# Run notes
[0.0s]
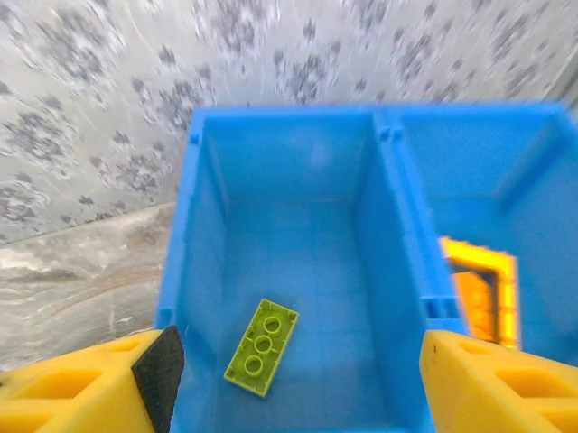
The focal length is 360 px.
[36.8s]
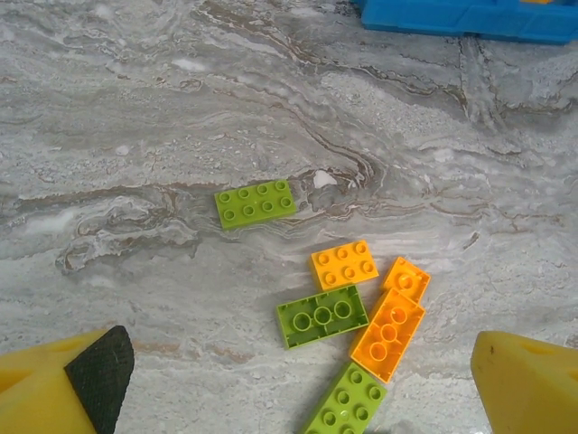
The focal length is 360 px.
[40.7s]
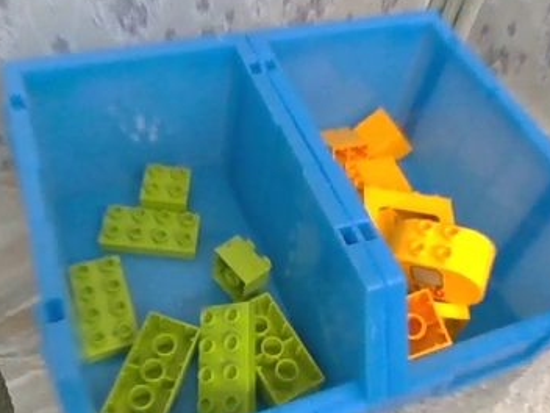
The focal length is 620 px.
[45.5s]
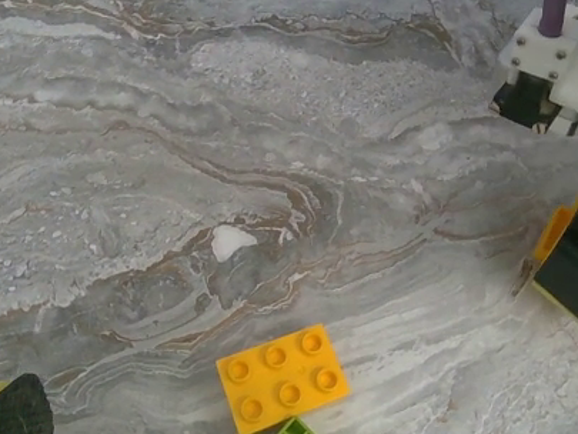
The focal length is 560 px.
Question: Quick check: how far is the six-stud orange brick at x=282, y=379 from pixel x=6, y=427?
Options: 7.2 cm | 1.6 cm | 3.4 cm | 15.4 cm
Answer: 15.4 cm

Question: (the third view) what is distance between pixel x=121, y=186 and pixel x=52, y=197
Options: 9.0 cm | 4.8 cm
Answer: 4.8 cm

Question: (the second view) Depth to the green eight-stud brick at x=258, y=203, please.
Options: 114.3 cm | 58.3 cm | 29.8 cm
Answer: 29.8 cm

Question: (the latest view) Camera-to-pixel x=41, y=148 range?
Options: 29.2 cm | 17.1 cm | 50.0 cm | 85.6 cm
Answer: 29.2 cm

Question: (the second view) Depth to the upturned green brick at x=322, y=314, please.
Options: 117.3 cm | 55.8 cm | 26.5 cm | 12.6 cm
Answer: 26.5 cm

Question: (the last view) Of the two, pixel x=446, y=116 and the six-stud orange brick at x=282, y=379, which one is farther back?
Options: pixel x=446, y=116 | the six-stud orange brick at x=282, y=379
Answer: pixel x=446, y=116

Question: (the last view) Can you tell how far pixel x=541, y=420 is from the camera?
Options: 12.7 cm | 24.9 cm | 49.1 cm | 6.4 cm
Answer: 24.9 cm

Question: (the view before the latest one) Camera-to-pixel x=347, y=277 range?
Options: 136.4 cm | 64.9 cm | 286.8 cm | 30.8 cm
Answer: 30.8 cm

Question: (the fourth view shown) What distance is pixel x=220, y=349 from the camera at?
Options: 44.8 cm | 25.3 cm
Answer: 25.3 cm

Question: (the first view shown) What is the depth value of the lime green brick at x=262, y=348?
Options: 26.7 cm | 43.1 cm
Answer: 26.7 cm

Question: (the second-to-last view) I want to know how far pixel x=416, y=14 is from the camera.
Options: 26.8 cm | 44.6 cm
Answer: 44.6 cm

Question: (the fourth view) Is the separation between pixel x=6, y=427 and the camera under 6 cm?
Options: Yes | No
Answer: No

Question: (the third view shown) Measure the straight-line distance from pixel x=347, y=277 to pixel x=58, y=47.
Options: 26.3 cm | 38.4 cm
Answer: 26.3 cm

